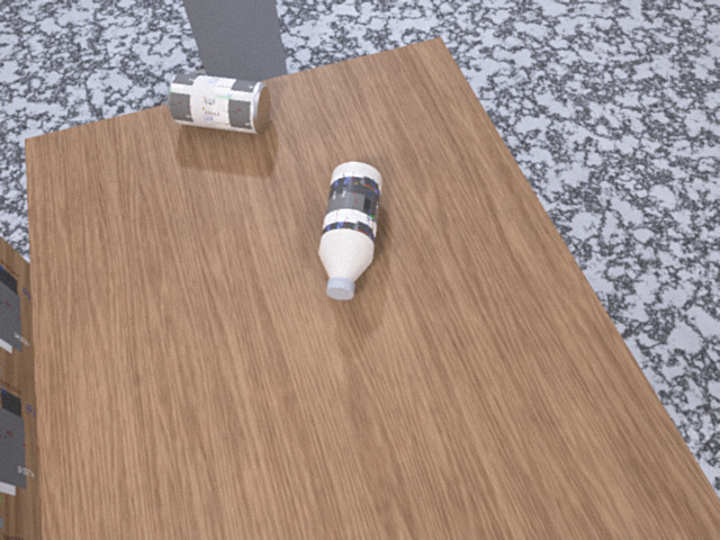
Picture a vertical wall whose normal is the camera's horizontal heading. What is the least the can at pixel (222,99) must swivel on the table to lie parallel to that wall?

~11°

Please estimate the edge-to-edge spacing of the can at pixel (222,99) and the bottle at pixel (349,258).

~13 centimeters

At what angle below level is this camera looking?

~60°

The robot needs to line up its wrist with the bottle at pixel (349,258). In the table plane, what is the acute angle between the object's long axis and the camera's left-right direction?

~83°

